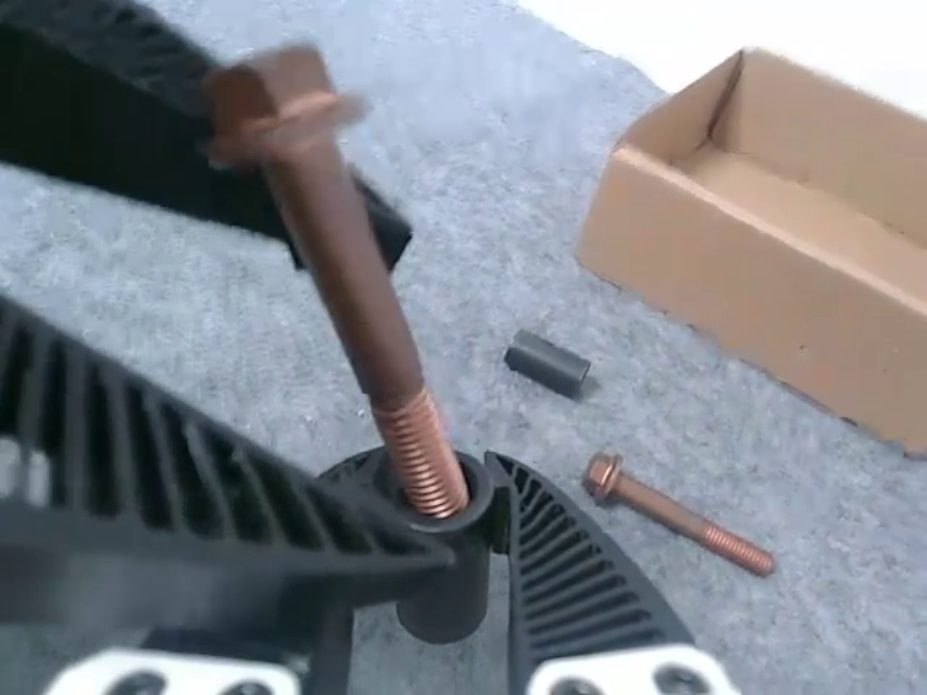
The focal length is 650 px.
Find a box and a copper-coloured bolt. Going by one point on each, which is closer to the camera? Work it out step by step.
Box: pixel (690, 230), depth ≈ 29.4 cm
Copper-coloured bolt: pixel (606, 481), depth ≈ 24.3 cm
Depths: 24.3 < 29.4
Closer: copper-coloured bolt
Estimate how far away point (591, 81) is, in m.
0.476
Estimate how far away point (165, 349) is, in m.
0.264
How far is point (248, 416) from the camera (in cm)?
25.2
